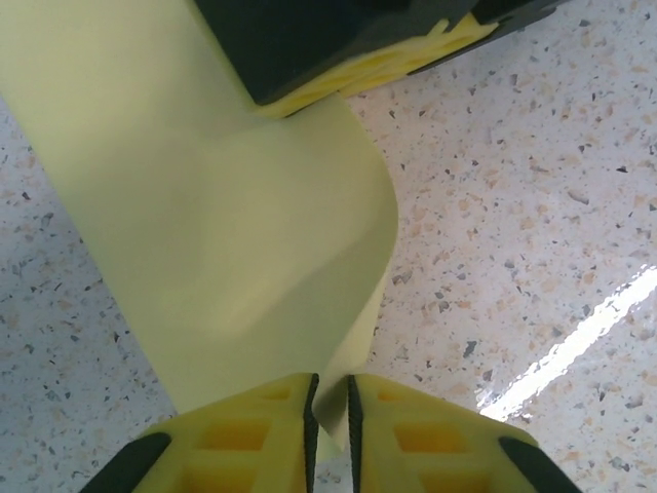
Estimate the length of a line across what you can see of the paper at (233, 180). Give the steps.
Real size ≈ 9.8 cm
Endpoints: (93, 258), (351, 116)
Apparent size = √((351 - 93)² + (258 - 116)²) = 294 px
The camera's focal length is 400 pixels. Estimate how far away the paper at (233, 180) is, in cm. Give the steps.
Depth = focal length × real size / apparent size = 400 × 9.8 / 294 = 13.3 cm
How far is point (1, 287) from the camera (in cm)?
13.9
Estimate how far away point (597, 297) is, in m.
0.115
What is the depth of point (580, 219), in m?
0.116
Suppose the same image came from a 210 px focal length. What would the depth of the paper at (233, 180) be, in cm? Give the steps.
Depth = focal length × real size / apparent size = 210 × 9.8 / 294 = 7.0 cm
